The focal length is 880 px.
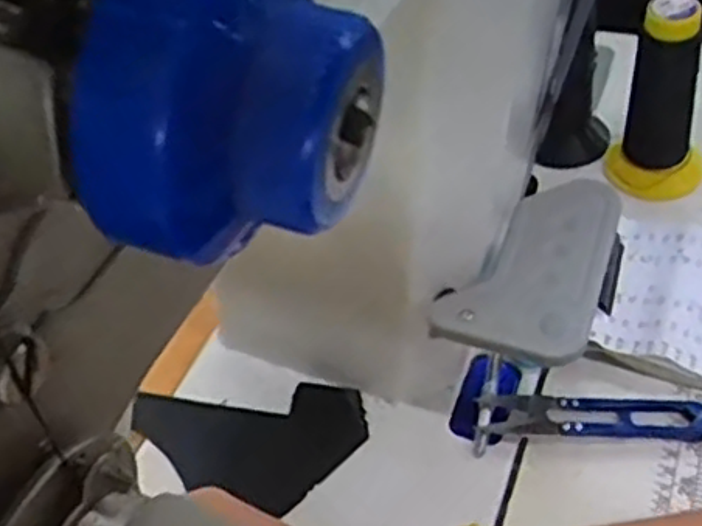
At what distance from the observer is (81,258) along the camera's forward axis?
0.138 metres

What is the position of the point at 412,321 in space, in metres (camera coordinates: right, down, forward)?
(0.029, 0.028, 0.421)

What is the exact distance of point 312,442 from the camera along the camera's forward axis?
461mm

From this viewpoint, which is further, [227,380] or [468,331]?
[227,380]

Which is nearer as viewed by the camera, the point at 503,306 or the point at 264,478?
the point at 503,306

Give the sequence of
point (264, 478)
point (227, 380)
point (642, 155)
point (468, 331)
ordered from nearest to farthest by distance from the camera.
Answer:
point (468, 331)
point (264, 478)
point (227, 380)
point (642, 155)

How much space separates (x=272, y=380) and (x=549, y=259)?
0.168 metres

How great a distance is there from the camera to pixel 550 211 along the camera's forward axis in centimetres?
43.6

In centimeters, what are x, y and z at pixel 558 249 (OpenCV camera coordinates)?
(10.0, -0.7, 42.2)

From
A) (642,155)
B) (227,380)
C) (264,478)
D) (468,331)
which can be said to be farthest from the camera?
(642,155)

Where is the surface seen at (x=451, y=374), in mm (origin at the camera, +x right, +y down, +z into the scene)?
(55, 62, 485)

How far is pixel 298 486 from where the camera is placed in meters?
0.448

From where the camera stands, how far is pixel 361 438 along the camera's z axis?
18.20 inches

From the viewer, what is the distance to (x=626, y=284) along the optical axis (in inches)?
20.42

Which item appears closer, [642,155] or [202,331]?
[202,331]

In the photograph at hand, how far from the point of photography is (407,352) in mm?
464

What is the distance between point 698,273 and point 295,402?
250 mm

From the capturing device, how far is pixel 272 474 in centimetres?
44.7

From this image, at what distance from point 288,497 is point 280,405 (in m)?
0.051

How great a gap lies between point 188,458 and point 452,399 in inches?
5.59

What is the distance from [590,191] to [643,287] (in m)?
0.101

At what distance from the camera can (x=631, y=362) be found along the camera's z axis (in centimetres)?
48.4

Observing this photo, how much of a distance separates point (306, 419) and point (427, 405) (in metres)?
0.066
